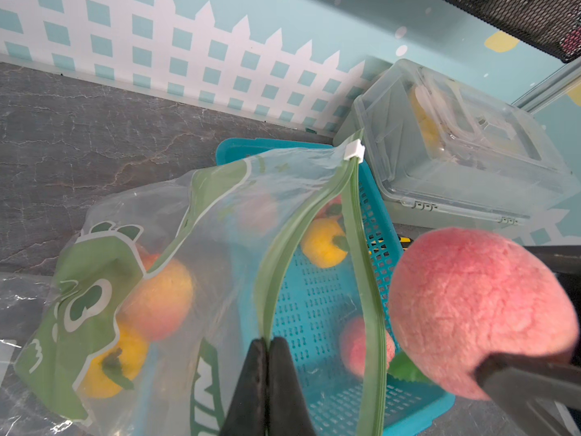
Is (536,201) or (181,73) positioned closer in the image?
(181,73)

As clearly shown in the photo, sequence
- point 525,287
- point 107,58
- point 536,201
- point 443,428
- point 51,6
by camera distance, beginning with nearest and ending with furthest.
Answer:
point 525,287 → point 51,6 → point 107,58 → point 443,428 → point 536,201

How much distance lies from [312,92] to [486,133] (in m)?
0.319

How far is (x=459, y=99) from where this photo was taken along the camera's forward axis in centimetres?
49.5

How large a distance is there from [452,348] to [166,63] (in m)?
0.536

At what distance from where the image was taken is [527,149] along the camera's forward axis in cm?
53.7

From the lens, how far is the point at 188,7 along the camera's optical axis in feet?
1.274

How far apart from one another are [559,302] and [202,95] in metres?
0.561

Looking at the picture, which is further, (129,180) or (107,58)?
(107,58)

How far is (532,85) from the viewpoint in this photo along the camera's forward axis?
69.4cm

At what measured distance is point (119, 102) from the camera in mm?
421

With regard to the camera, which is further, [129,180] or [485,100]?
[485,100]

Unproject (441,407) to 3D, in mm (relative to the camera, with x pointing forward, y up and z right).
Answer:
(342, -202, 171)

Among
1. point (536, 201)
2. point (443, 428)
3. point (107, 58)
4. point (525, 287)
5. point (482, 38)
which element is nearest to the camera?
point (525, 287)

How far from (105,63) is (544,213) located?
968 mm

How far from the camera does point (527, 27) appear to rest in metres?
0.341

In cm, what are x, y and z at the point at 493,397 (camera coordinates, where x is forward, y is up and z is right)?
(11.6, -6.4, 7.7)

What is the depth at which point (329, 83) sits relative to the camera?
56.7 centimetres

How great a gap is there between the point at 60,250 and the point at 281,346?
35.1cm

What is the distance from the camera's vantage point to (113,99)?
41.9 cm

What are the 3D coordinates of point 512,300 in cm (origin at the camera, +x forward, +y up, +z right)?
(11.4, -2.9, 8.4)

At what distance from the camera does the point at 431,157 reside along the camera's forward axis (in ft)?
1.373

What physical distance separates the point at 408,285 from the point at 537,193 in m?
0.605
